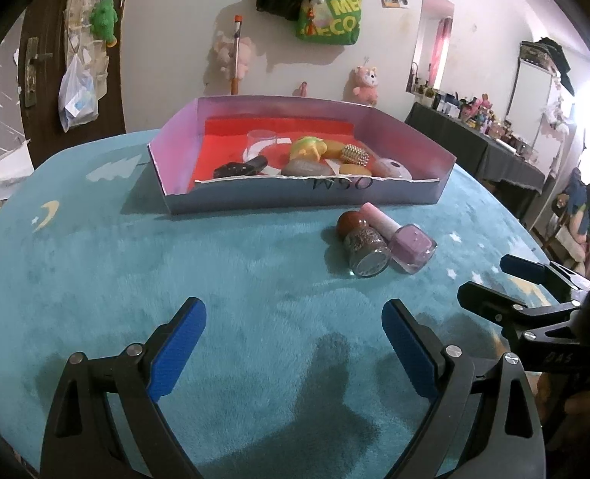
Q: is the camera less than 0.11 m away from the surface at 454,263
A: nope
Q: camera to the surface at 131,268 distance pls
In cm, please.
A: roughly 14.4 cm
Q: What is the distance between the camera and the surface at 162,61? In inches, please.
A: roughly 32.9 in
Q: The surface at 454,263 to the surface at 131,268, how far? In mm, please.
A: roughly 279 mm
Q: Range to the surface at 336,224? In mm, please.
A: roughly 190 mm
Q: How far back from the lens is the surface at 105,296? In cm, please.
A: roughly 12.2 cm
